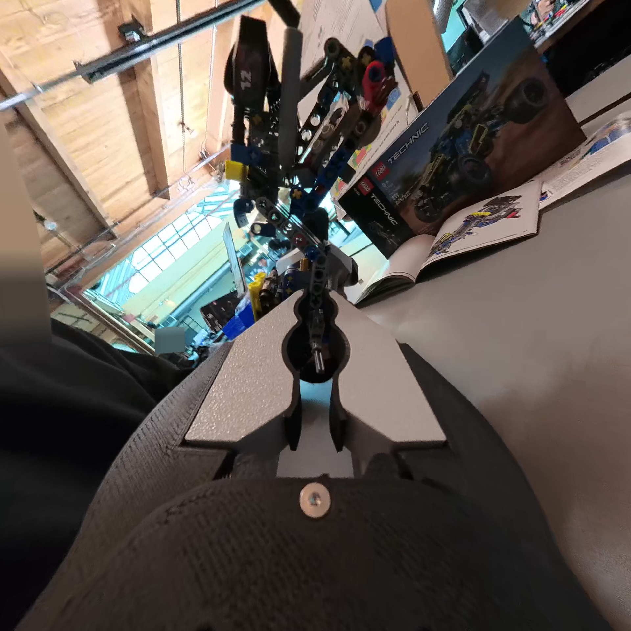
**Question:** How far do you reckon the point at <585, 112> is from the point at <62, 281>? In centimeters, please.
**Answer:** 603.2 centimeters

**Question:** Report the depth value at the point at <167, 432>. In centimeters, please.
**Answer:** 6.5 centimeters

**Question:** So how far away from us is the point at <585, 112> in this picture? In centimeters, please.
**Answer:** 33.5 centimeters

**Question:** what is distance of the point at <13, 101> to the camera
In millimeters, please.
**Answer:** 1926 millimeters

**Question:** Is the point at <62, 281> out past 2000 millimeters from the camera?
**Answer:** yes

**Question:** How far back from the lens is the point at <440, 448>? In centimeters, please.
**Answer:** 6.2 centimeters

